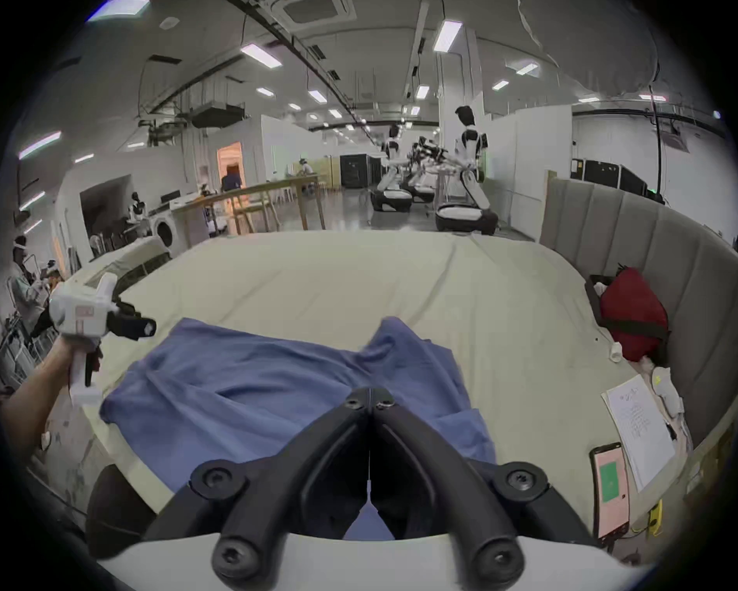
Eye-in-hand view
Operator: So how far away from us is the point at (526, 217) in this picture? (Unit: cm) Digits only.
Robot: 228.3
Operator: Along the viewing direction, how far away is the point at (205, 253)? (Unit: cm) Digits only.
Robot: 93.8
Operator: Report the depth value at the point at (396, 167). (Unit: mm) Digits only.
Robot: 3275
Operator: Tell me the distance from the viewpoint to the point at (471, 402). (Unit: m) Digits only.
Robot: 0.265
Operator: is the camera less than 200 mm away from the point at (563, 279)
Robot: no
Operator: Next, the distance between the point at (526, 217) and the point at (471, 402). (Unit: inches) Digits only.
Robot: 118.4
